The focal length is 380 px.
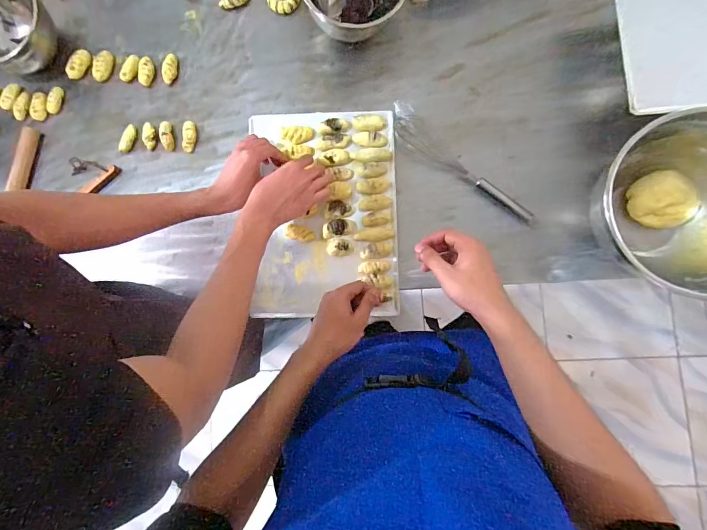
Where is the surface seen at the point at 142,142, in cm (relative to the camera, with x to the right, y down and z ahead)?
(-39.9, -23.1, 66.9)

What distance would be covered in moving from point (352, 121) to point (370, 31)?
14.8 cm

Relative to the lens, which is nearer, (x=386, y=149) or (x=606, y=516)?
(x=606, y=516)

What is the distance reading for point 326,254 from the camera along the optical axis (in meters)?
0.644

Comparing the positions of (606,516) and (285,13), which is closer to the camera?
(606,516)

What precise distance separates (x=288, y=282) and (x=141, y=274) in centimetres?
25.4

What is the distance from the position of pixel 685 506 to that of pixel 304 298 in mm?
1458

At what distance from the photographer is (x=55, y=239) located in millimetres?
417

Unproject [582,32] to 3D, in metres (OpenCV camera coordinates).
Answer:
(0.371, -0.382, 0.620)

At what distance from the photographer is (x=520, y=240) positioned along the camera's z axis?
635 millimetres

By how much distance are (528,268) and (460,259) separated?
262 mm

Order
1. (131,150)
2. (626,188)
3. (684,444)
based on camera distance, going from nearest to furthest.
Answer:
(626,188), (131,150), (684,444)

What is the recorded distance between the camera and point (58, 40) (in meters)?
0.650

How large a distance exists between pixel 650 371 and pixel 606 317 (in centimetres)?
21.1

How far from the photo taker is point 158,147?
0.673 meters

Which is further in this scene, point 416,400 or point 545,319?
point 545,319

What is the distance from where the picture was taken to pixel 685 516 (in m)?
1.279

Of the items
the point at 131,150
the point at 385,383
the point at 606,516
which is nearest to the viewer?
the point at 606,516

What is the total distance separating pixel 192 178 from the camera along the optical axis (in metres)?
0.665

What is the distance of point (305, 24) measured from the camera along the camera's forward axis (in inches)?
25.60

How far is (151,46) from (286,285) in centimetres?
52.4

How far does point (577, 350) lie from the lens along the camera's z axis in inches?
53.12

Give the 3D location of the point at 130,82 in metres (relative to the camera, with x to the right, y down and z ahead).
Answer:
(-0.425, -0.348, 0.667)
